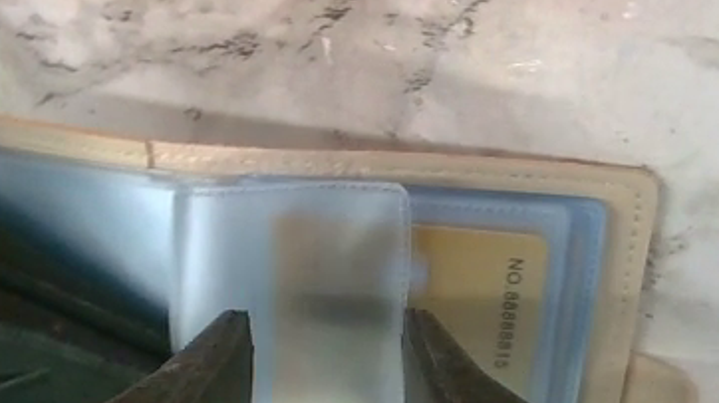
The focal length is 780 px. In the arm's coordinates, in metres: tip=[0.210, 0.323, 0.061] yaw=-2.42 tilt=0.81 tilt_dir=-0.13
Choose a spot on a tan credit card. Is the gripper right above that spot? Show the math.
Tan credit card: pixel (485, 276)
Spot straight below the gripper: (351, 314)
Offset right in the image ≈ 0.017 m
Offset up in the image ≈ 0.004 m
Image right, in the arm's axes = (cos(yaw), sin(yaw)) = (cos(-2.42), sin(-2.42)) = (-0.751, -0.661)
Image up, in the arm's axes = (-sin(yaw), cos(yaw)) = (0.661, -0.751)
Move = offset right × image right + offset up × image up = 0.017 × (-0.751, -0.661) + 0.004 × (0.661, -0.751) = (-0.010, -0.014) m
New position = tip + move = (0.210, 0.323) + (-0.010, -0.014) = (0.200, 0.309) m
Length of the move = √((-0.010)² + (-0.014)²) = 0.017 m
Lined up (within 0.02 m)? 0.017 < 0.02, so yes
